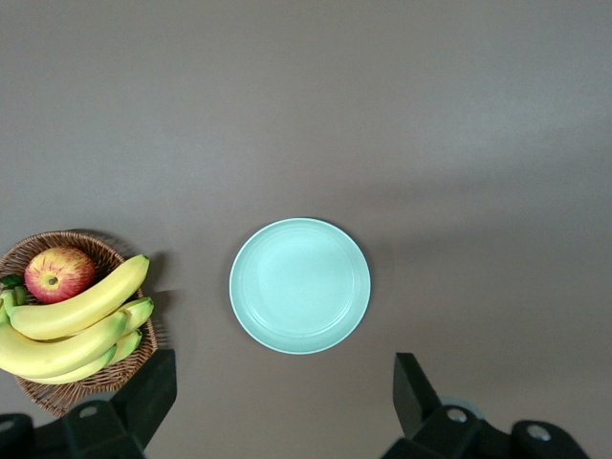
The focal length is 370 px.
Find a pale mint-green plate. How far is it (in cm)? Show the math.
Position in the image: (300, 274)
Edge pixels: (229, 285), (369, 285)
Apparent span = 369 − 229 = 140 px
True span ≈ 20.0 cm
Depth = focal length × true span ÷ apparent span = 370 × 20.0 ÷ 140 = 52.9 cm
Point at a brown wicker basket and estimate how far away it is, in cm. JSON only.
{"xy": [55, 399], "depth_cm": 53.4}
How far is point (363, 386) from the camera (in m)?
0.57
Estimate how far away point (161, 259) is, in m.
0.53
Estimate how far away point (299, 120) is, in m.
0.52
